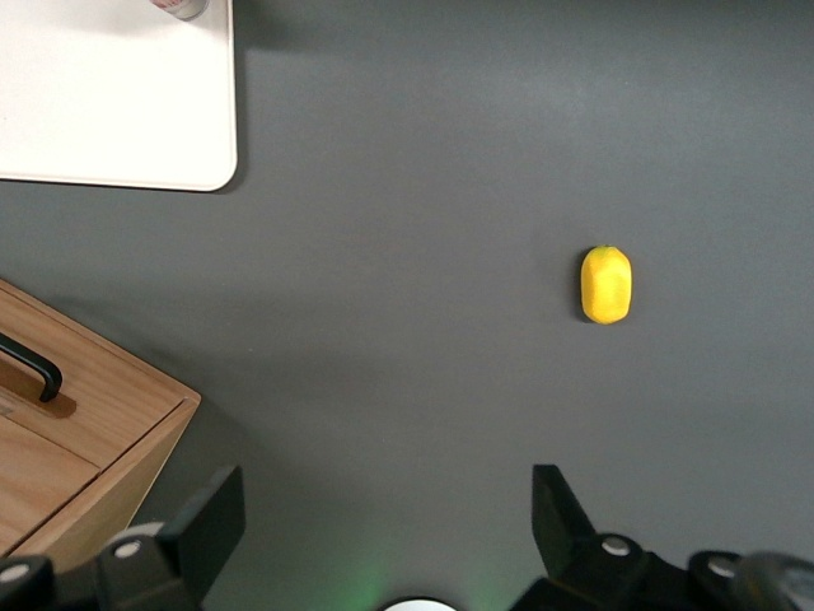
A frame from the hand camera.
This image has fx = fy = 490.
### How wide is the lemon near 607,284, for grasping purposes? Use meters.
0.051 meters

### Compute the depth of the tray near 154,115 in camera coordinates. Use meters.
0.494 meters

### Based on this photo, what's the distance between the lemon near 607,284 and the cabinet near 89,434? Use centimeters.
50.5 centimeters

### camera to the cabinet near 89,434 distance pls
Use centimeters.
43.5 centimeters

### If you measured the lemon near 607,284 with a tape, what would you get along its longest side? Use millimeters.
81 millimeters

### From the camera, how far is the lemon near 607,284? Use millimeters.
487 millimeters

